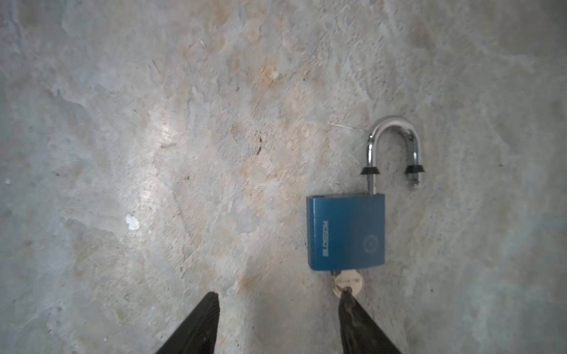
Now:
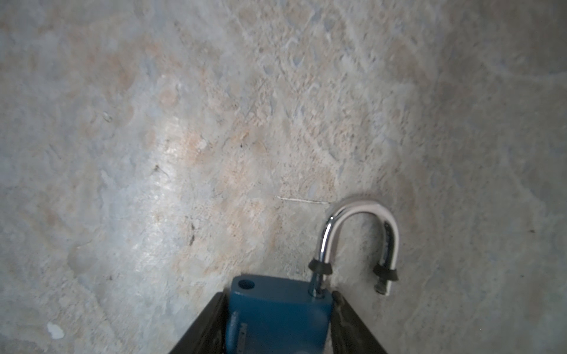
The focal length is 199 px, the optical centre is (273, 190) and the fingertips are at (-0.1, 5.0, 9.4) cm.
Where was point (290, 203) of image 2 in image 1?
[336, 127]
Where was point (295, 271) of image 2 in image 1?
[336, 183]
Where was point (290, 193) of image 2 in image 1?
[337, 120]
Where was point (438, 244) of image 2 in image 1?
[439, 169]
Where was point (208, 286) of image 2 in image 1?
[268, 190]
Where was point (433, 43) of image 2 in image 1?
[440, 23]
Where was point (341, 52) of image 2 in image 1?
[379, 20]
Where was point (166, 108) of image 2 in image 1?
[250, 43]
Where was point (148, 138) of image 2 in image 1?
[233, 65]
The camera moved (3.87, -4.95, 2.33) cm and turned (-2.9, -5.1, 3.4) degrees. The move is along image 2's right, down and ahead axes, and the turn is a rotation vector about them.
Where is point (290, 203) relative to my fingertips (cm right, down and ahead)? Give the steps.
Same point in image 1: (336, 127)
Lens distortion: small
With the camera's turn undone = (336, 127) rotated by (2.9, 5.1, -3.4) degrees = (353, 109)
Parallax in y = 109 - 203 = -94 px
Pixels from centre = 109 - 190 = -81 px
Depth = (focal length × move down - pixels from centre × move ahead) / parallax = (199 × (-4.95) - (-81) × 2.33) / (-94) = (-985.05 - (-188.73)) / (-94) = -796.32 / (-94) = 8.5 cm
Right of the camera = (x - centre x) × depth / focal length = (290 - 273) × 8.5 / 199 = 0.7 cm
Down from the camera = (y - centre y) × depth / focal length = (203 - 190) × 8.5 / 199 = 0.6 cm
Offset = (right, down, depth) - fingertips = (0.7, 0.6, 8.5) - (-0.1, 5.0, 9.4) = (0.8, -4.4, -0.9) cm
Between the fingers? no
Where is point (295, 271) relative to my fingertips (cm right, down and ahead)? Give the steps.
Same point in image 1: (336, 183)
Lens distortion: small
With the camera's turn undone = (336, 183) rotated by (2.9, 5.1, -3.4) degrees = (356, 168)
Parallax in y = 168 - 271 = -103 px
Pixels from centre = 168 - 190 = -22 px
Depth = (focal length × move down - pixels from centre × move ahead) / parallax = (199 × (-4.95) - (-22) × 2.33) / (-103) = (-985.05 - (-51.26)) / (-103) = -933.79 / (-103) = 9.1 cm
Right of the camera ≈ 1.0 cm
Down from the camera ≈ 3.4 cm
Offset = (right, down, depth) - fingertips = (1.0, 3.4, 9.1) - (-0.1, 5.0, 9.4) = (1.1, -1.6, -0.3) cm
Between the fingers? maybe
